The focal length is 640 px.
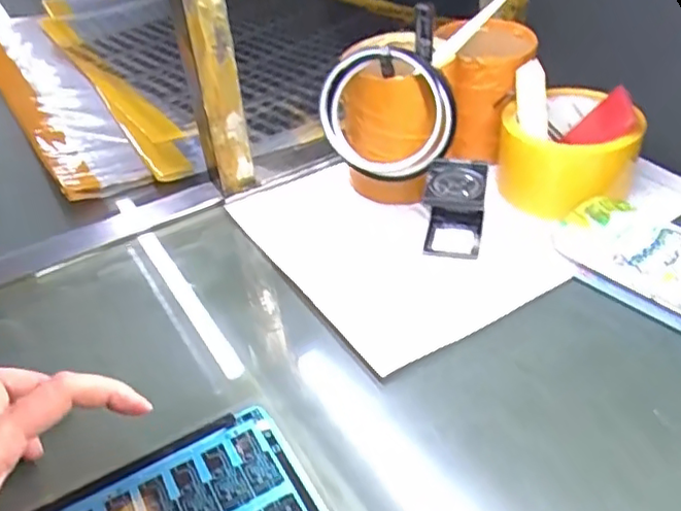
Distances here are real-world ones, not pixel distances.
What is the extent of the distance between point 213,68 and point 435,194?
17.3 cm

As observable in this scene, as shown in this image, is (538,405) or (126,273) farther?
(126,273)

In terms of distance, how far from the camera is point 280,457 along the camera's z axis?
1.044ft

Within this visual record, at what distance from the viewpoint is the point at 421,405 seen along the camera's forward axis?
13.30 inches

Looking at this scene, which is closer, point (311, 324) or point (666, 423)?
point (666, 423)

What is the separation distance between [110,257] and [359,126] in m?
0.20

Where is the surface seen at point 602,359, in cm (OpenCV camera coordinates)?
(14.1, 5.6, 34.4)

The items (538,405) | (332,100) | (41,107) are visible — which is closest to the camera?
(538,405)

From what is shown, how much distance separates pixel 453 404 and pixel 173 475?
147 mm

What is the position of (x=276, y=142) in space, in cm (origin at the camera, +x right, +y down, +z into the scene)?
(-5.7, -10.0, 56.5)

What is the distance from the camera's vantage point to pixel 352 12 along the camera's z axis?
70.8 centimetres

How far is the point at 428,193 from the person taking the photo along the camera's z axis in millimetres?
412

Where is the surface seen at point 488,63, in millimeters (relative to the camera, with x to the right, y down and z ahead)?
(107, -138, 457)

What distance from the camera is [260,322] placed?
0.60m

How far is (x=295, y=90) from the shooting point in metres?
0.63

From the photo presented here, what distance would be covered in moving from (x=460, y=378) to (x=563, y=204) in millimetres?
175

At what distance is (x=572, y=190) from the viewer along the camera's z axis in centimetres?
44.2

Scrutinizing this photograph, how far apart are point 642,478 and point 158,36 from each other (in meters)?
0.69

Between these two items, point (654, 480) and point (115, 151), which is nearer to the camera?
point (654, 480)

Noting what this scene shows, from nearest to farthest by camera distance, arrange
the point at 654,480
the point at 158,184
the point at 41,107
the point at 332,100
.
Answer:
1. the point at 654,480
2. the point at 332,100
3. the point at 158,184
4. the point at 41,107

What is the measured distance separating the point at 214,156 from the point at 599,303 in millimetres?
293

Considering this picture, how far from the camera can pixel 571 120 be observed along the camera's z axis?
48.7cm

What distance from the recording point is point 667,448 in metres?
0.31
